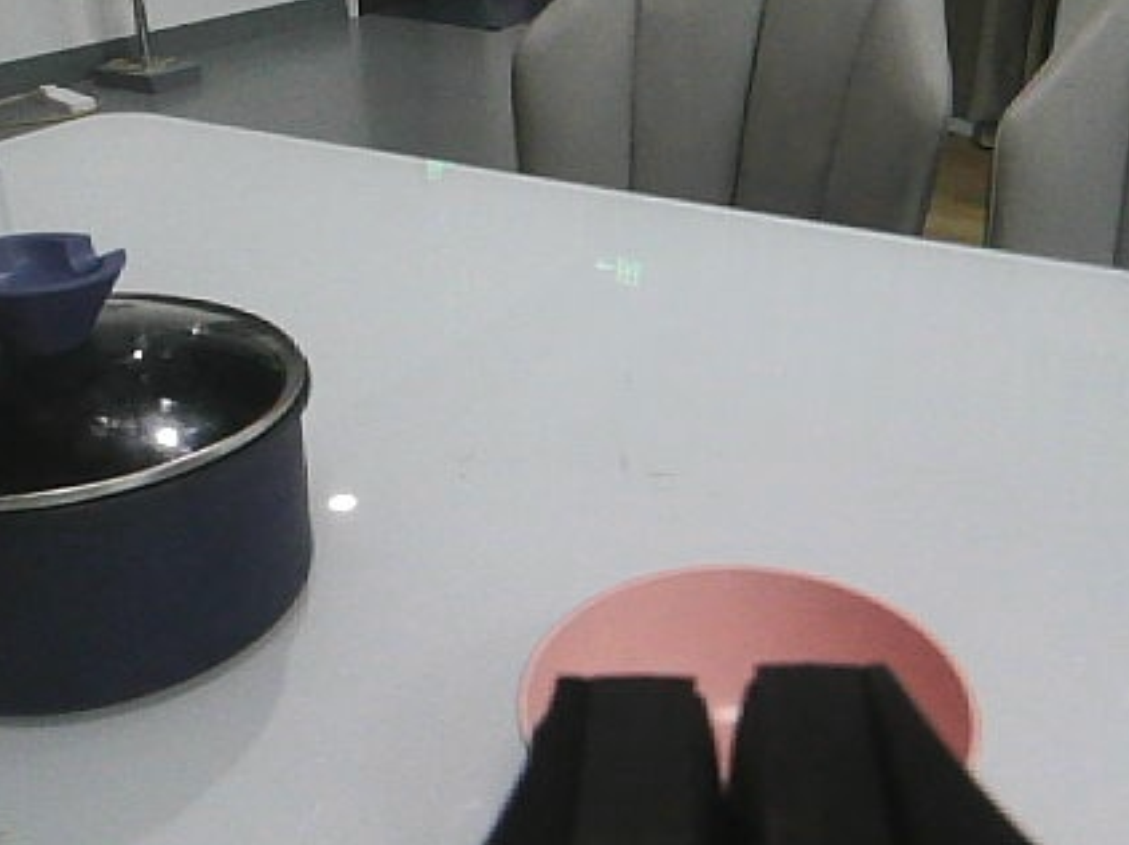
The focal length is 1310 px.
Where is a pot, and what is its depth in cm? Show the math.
Location: (78, 482)
Endpoints: (78, 236), (78, 707)
Size in the image = 707 − 236 = 471 px
Actual size ≈ 16.8 cm
Distance from the camera = focal length × actual size / size in the image = 1310 × 16.8 / 471 = 46.7 cm
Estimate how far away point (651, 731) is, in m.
0.103
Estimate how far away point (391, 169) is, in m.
1.030
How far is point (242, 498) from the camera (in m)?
0.454
